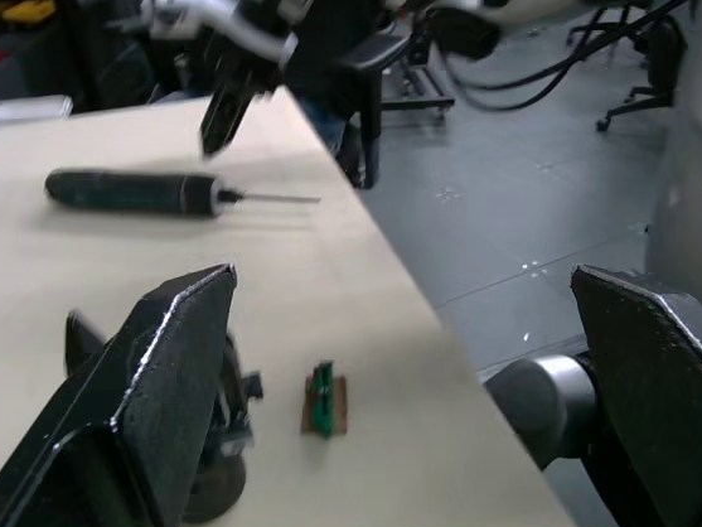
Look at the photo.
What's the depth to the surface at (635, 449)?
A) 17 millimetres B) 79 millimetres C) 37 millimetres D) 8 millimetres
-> B
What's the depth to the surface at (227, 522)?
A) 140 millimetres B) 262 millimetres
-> B
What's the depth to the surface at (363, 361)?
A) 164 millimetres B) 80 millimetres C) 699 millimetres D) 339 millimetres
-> D
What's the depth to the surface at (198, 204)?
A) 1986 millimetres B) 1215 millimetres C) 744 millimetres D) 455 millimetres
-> D
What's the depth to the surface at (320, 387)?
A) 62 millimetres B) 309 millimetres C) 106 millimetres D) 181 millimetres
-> B
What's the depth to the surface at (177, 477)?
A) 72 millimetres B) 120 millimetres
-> A
